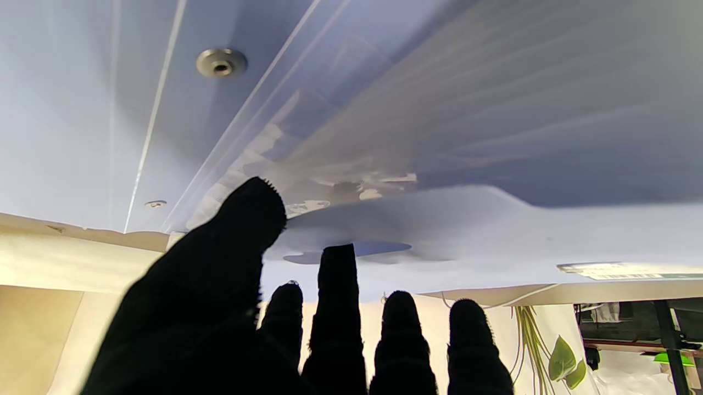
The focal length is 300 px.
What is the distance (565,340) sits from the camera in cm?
60.7

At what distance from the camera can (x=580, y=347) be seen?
61.8 centimetres

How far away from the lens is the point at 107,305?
359 mm

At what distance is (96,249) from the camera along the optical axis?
37.1 cm

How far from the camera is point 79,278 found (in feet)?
1.18

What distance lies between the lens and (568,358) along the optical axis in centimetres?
59.4

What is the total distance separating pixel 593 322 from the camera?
250.8 centimetres

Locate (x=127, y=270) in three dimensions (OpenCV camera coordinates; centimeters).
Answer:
(-26.8, 8.4, 37.5)

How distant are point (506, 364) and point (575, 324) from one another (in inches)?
9.24

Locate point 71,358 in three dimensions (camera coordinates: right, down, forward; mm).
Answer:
(-299, 173, 328)

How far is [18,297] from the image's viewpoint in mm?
339

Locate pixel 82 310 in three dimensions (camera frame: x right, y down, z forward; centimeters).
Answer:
(-30.5, 12.7, 35.0)

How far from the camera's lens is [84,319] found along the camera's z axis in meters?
0.35
